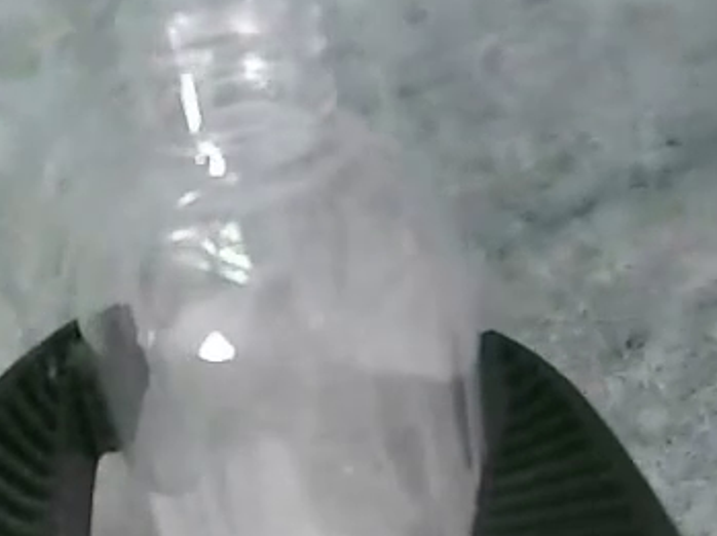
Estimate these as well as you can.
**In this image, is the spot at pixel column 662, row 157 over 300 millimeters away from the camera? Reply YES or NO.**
NO

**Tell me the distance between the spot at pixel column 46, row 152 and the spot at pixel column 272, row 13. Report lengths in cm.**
4.4 centimeters

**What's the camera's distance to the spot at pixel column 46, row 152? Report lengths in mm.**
148 millimeters

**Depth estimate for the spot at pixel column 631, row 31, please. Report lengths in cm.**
15.4 centimeters

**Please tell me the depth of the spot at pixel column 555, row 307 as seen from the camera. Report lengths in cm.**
17.5 centimeters

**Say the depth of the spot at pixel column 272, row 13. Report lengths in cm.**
14.3 centimeters

